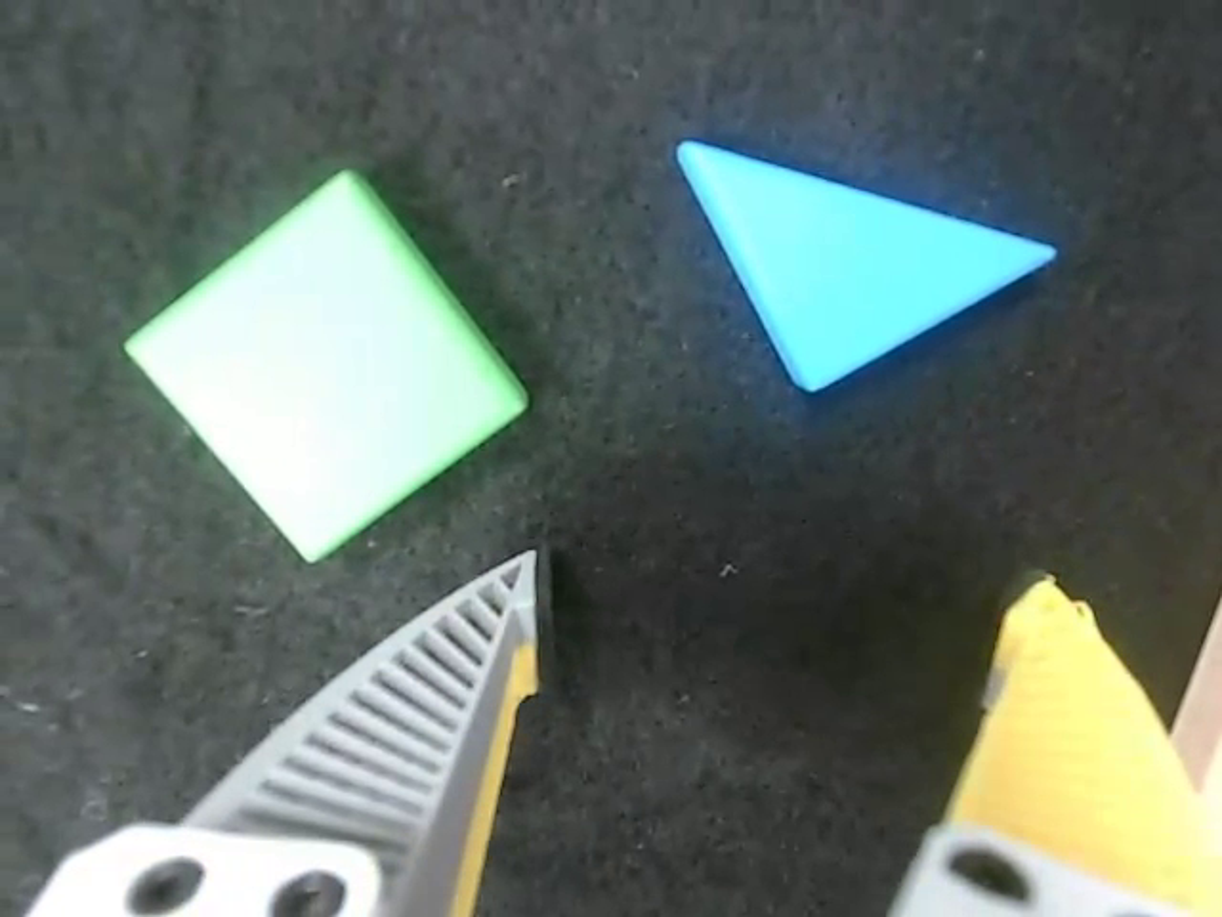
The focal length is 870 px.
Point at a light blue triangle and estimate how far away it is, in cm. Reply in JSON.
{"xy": [850, 258], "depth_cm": 10.5}
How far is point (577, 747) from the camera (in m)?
0.129
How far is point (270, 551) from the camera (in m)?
0.121
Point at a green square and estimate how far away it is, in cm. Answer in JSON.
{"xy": [323, 363], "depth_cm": 10.6}
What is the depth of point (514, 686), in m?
0.108
